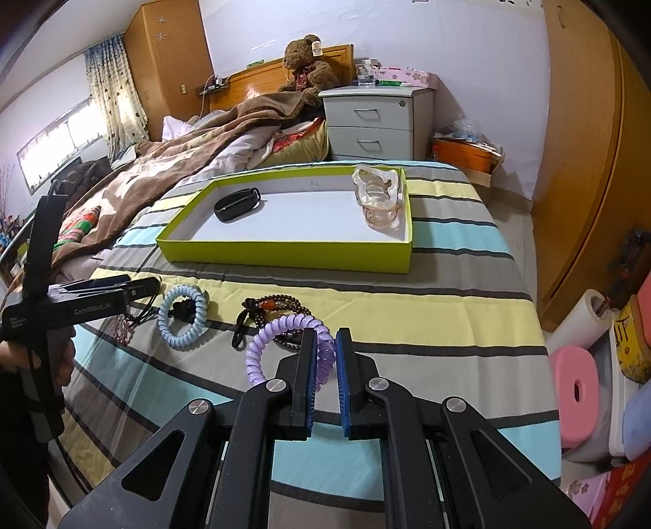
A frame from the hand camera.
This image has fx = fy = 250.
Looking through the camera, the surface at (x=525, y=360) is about 128mm away.
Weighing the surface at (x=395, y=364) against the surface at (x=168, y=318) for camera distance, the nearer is the surface at (x=395, y=364).
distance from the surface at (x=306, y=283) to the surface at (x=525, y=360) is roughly 189mm
